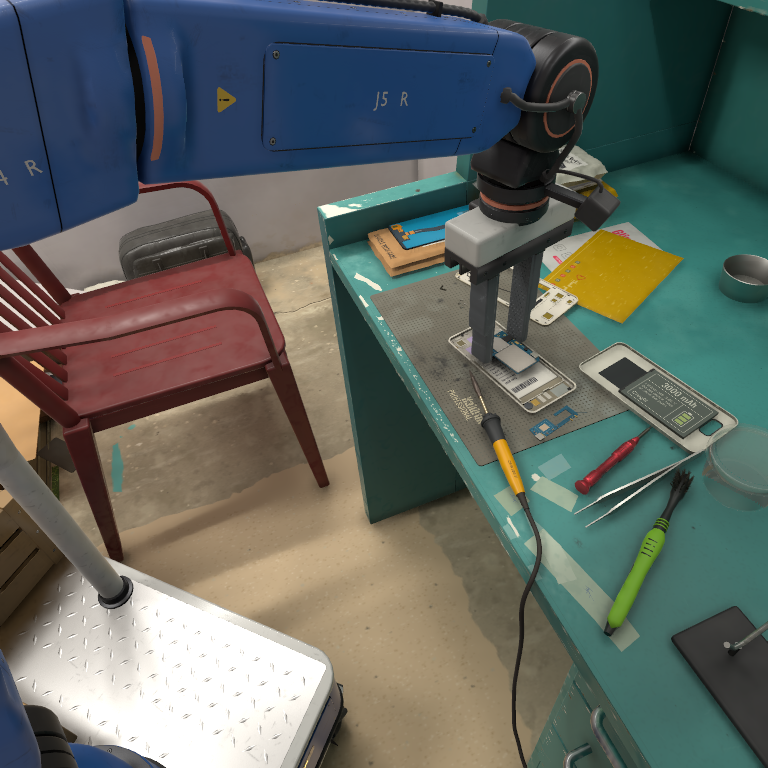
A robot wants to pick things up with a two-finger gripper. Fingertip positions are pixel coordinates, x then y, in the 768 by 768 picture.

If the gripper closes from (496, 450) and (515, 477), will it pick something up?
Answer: No

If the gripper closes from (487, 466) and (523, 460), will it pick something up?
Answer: Yes

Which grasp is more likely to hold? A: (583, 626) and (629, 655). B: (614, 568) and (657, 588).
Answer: B

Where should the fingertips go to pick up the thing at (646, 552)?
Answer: [[628, 538], [671, 560]]

